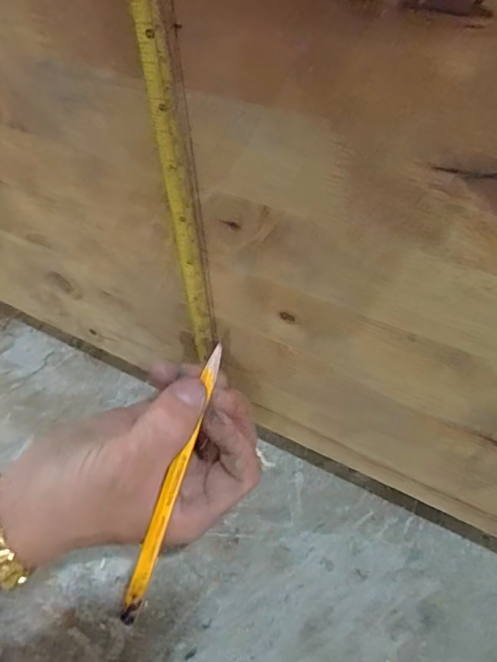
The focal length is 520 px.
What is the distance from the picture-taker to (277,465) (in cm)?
33.4

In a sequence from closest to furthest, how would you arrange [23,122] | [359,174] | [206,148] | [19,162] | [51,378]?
[359,174] → [206,148] → [23,122] → [19,162] → [51,378]

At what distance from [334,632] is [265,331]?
161 mm

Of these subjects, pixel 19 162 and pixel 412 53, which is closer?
pixel 412 53

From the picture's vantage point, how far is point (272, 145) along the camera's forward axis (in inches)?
7.15

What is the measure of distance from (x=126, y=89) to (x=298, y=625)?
268 mm

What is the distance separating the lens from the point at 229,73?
17.1 centimetres

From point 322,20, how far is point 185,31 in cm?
4.9

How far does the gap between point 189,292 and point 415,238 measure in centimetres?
12.5

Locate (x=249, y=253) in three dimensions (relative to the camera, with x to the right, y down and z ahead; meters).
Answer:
(0.000, -0.033, 0.226)

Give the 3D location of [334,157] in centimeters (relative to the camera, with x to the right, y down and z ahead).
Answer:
(2.8, -5.7, 17.3)

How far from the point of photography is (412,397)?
0.775 feet

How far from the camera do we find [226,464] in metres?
0.245

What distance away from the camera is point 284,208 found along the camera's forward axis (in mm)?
199

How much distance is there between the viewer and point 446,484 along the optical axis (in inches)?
10.64

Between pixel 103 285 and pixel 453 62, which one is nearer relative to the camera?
pixel 453 62

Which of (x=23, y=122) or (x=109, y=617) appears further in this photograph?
(x=109, y=617)

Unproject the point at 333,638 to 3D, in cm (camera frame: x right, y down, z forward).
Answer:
(4.4, 15.9, 27.0)

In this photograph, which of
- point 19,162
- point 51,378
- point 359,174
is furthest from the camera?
point 51,378

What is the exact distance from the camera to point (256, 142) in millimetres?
184

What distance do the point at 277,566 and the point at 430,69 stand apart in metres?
0.257

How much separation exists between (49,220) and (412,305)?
8.16 inches

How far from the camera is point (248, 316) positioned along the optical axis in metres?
0.258
